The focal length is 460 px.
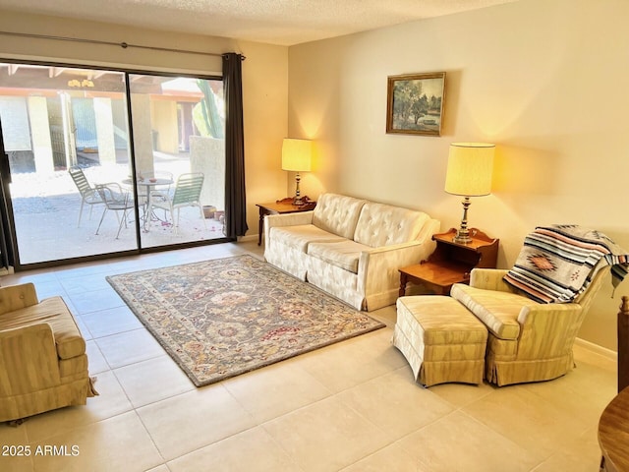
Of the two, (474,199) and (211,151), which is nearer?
(474,199)

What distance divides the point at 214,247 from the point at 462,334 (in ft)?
12.5

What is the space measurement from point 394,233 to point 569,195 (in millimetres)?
1510

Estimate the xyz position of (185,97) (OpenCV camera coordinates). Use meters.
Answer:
(-1.58, -1.69, 5.64)

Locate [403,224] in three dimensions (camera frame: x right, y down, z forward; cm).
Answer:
(83, -11, 429)

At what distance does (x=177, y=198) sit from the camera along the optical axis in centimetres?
587

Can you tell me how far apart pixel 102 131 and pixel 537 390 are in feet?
15.9

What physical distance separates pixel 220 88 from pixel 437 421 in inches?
185

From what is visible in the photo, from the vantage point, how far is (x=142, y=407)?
2613 mm

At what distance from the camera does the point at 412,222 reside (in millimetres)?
4211

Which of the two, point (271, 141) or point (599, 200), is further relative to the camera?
point (271, 141)

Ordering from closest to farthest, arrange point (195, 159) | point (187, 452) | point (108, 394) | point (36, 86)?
1. point (187, 452)
2. point (108, 394)
3. point (36, 86)
4. point (195, 159)

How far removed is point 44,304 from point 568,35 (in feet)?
13.0

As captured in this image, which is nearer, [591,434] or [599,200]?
[591,434]

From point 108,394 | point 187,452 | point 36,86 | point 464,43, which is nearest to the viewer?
point 187,452

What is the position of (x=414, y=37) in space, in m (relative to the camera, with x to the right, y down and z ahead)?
(0.94, -1.86, 4.33)

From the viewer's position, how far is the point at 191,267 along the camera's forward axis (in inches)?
195

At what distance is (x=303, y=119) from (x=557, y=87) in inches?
129

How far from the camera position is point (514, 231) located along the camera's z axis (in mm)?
3729

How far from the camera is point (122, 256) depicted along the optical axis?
540 cm

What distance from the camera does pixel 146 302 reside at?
4035mm

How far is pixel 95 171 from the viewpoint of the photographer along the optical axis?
518cm

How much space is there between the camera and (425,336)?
2.77m
